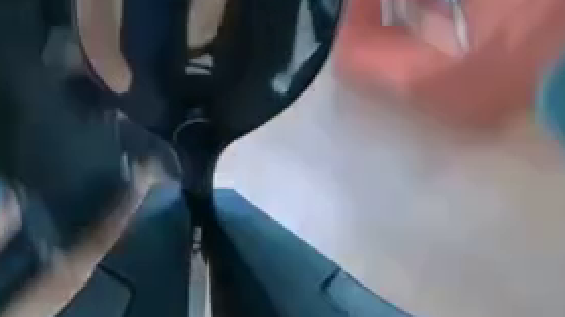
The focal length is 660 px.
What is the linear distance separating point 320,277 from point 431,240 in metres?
0.341

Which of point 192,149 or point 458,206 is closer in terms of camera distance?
point 192,149

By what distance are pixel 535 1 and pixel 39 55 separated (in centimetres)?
27.1

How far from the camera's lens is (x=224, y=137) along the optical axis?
104mm

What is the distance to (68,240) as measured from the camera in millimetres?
598

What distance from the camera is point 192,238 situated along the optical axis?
8.7cm

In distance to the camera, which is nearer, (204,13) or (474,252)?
(204,13)

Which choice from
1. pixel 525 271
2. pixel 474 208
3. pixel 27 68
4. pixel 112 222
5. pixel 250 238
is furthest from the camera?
pixel 112 222

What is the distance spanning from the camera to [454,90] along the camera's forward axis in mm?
396

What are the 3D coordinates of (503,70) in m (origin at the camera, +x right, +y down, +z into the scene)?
(0.119, -0.050, 0.392)

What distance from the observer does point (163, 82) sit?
0.329 feet

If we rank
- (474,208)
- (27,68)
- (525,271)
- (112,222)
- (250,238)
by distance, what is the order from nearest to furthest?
(250,238) → (27,68) → (525,271) → (474,208) → (112,222)

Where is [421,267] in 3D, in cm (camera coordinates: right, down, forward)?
(7.5, 6.0, 40.1)

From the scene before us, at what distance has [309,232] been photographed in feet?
1.506

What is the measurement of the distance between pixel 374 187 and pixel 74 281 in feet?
0.929

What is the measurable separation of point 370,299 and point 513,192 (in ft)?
1.132

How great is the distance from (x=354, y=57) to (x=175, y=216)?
38.6 cm

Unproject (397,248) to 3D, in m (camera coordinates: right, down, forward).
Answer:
(0.065, 0.052, 0.417)

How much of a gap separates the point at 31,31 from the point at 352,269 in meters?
0.268

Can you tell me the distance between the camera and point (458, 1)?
502 millimetres

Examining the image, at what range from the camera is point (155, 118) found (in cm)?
10.2

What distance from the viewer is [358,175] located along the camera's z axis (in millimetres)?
464

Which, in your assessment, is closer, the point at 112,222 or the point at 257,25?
the point at 257,25
